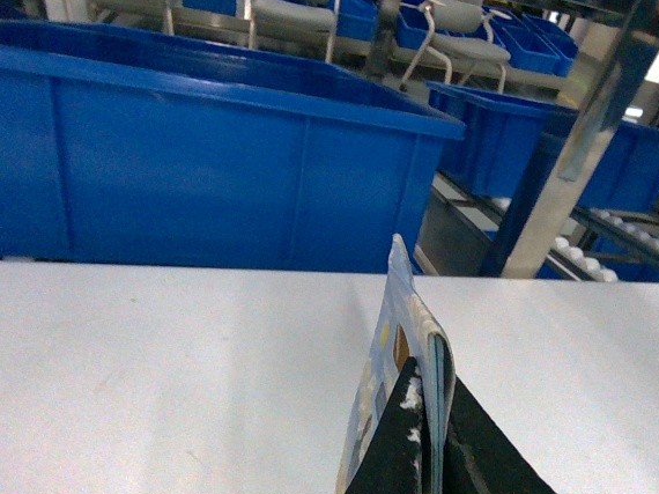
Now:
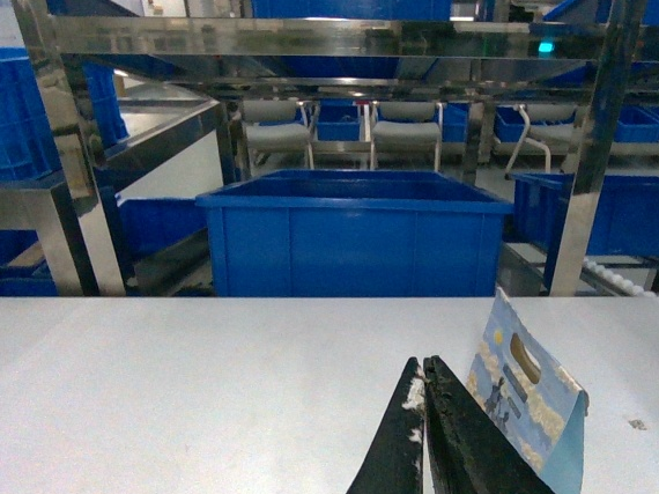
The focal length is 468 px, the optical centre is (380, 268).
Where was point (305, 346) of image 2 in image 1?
[61, 380]
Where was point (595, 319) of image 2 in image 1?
[569, 320]
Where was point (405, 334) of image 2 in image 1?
[275, 349]
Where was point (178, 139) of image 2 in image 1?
out of view
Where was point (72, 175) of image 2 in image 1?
out of view
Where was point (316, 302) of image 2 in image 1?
[106, 271]
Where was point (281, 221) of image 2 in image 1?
[39, 101]
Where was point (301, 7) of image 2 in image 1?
out of view
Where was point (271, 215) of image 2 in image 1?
[13, 85]
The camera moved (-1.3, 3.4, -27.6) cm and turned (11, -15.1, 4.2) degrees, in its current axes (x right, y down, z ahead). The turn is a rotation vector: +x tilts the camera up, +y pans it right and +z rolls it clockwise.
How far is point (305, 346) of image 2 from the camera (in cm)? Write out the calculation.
Same point in image 1: (61, 380)
Lens distortion: small
Corrected for the turn = (61, 380) rotated by (-11, 15.1, -4.2) degrees = (214, 477)
Shift in y = 477 - 346 = 131 px
Pixels from centre = 477 - 268 = 209 px
Depth = (focal length · move down - pixels from centre · move ahead) / shift = (468 · 3.4 - 209 · (-27.6)) / 131 = (1591.2 - (-5768.4)) / 131 = 7359.6 / 131 = 56.2 cm
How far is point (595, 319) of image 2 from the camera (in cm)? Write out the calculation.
Same point in image 1: (569, 320)
Lens distortion: small
Corrected for the turn = (569, 320) rotated by (-11, 15.1, -4.2) degrees = (755, 409)
Shift in x = 755 - 595 = 160 px
Pixels from centre = 755 - 380 = 375 px
Depth = (focal length · move right - pixels from centre · move ahead) / shift = (468 · (-1.3) - 375 · (-27.6)) / 160 = (-608.4 - (-10350)) / 160 = 9741.6 / 160 = 60.9 cm
